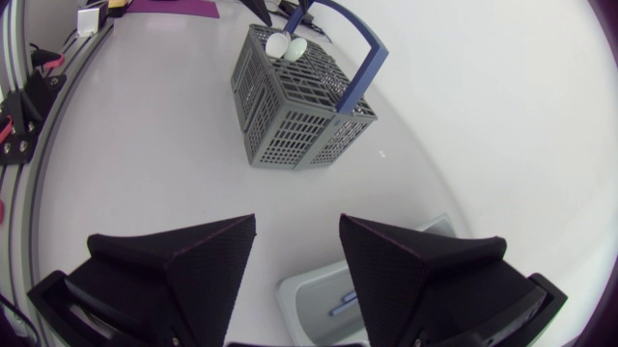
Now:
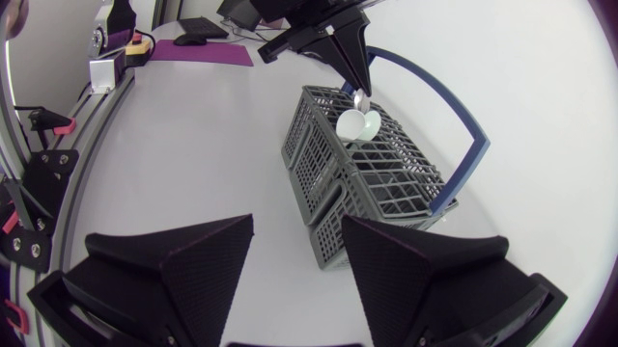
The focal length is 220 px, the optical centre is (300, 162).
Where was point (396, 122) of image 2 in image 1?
[330, 57]
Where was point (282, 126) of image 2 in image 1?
[235, 63]
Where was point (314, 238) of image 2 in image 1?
[246, 139]
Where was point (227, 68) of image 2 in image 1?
[195, 19]
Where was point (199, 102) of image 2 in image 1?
[167, 44]
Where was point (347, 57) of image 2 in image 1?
out of view
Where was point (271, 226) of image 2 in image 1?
[213, 130]
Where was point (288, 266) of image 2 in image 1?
[222, 160]
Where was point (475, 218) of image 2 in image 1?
[421, 165]
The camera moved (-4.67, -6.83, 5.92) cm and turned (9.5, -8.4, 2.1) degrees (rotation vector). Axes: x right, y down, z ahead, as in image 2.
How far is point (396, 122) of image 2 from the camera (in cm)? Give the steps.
Same point in image 1: (330, 57)
Lens distortion: too large to triangulate
Depth ≈ 31.6 cm
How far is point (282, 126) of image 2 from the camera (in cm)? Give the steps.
Same point in image 1: (235, 63)
Lens distortion: too large to triangulate
Depth ≈ 42.3 cm
